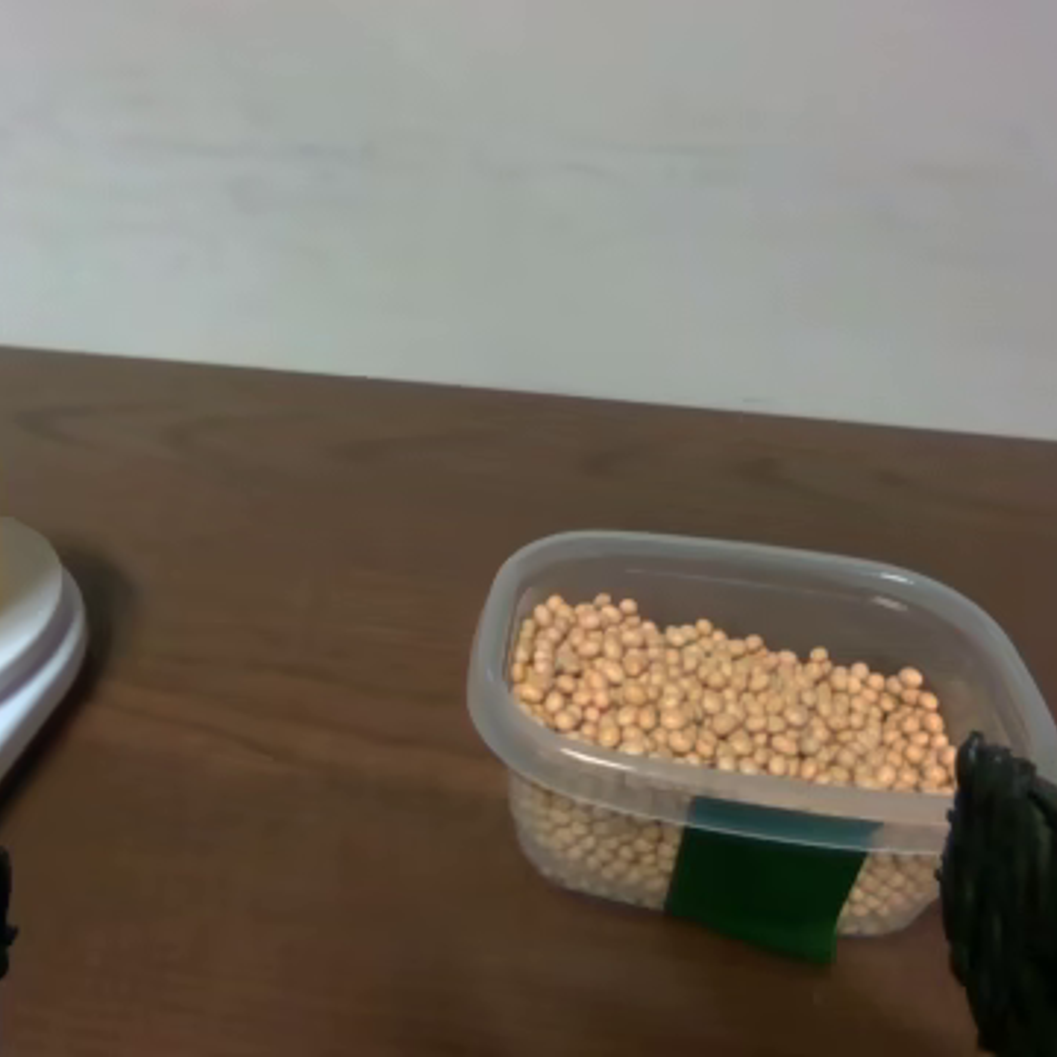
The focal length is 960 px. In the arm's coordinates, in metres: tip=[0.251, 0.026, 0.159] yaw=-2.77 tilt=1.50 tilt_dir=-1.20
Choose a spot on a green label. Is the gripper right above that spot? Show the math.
Green label: at (756, 885)
Where the gripper would land: below the image
Error right in the image ~ 0.085 m
Error up in the image ~ 0.114 m
Image right, in the arm's axes = (cos(yaw), sin(yaw)) = (cos(-2.77), sin(-2.77)) = (-0.932, -0.363)
Image up, in the arm's axes = (-sin(yaw), cos(yaw)) = (0.363, -0.932)
Move = error right * image right + error up * image up = 0.085 * (-0.932, -0.363) + 0.114 * (0.363, -0.932) = (-0.038, -0.137) m
Goal = tip + move = (0.251, 0.026) + (-0.038, -0.137) = (0.213, -0.111) m
Distance to move = sqrt((-0.038)**2 + (-0.137)**2) = 0.142 m
Lined up (within 0.02 m)? 0.142 >= 0.02, so no
